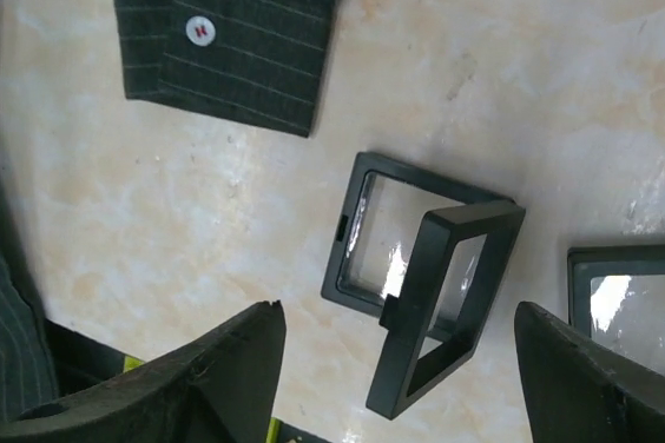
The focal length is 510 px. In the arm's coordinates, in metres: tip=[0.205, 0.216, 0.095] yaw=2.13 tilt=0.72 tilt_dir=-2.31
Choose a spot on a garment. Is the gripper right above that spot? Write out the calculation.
Garment: at (243, 79)
Where the gripper would land: (399, 303)
Offset right in the image ≈ -0.085 m
Offset up in the image ≈ 0.075 m
Image right, in the arm's axes = (cos(yaw), sin(yaw)) = (cos(2.13), sin(2.13)) = (-0.531, 0.848)
Image up, in the arm's axes = (-sin(yaw), cos(yaw)) = (-0.848, -0.531)
Move = offset right * image right + offset up * image up = -0.085 * (-0.531, 0.848) + 0.075 * (-0.848, -0.531) = (-0.018, -0.112) m
Goal = tip + move = (0.205, 0.216) + (-0.018, -0.112) = (0.187, 0.104) m
Length of the move = sqrt((-0.018)^2 + (-0.112)^2) = 0.113 m
Lined up (within 0.02 m)? 0.113 >= 0.02, so no
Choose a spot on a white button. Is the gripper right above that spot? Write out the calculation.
White button: at (201, 32)
Where the gripper would land: (399, 303)
Offset right in the image ≈ -0.101 m
Offset up in the image ≈ 0.094 m
Image right, in the arm's axes = (cos(yaw), sin(yaw)) = (cos(2.13), sin(2.13)) = (-0.531, 0.848)
Image up, in the arm's axes = (-sin(yaw), cos(yaw)) = (-0.848, -0.531)
Move = offset right * image right + offset up * image up = -0.101 * (-0.531, 0.848) + 0.094 * (-0.848, -0.531) = (-0.026, -0.136) m
Goal = tip + move = (0.205, 0.216) + (-0.026, -0.136) = (0.179, 0.080) m
Length of the move = sqrt((-0.026)^2 + (-0.136)^2) = 0.138 m
Lined up (within 0.02 m)? 0.138 >= 0.02, so no
